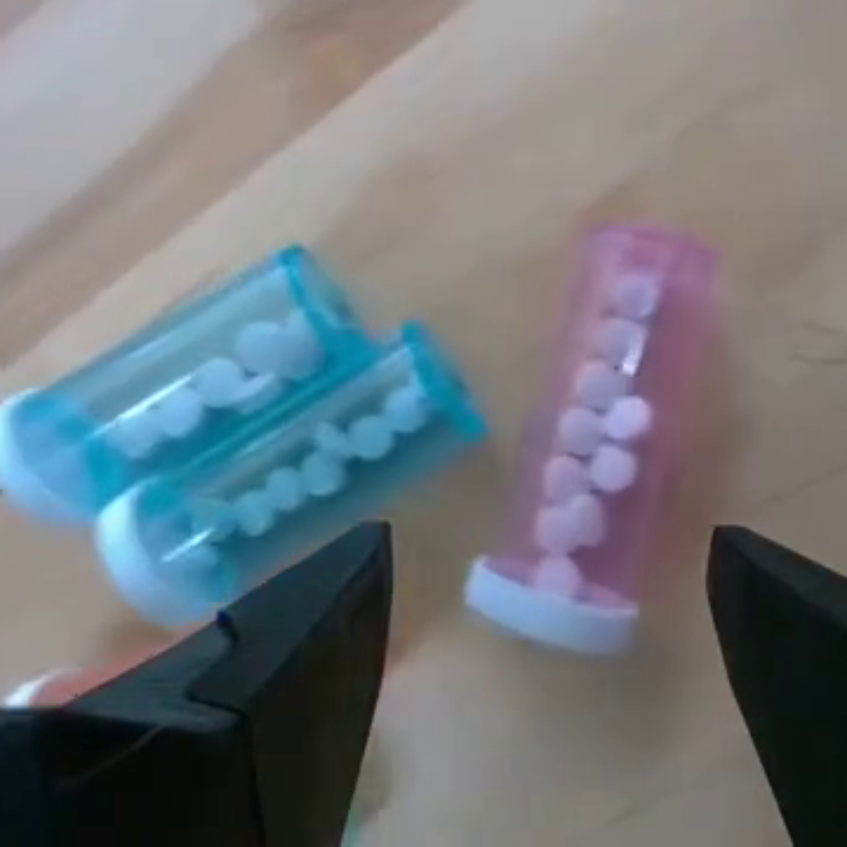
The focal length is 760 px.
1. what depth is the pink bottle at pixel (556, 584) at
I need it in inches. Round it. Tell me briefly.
It's roughly 5 inches from the lens.
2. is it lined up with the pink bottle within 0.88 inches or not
yes
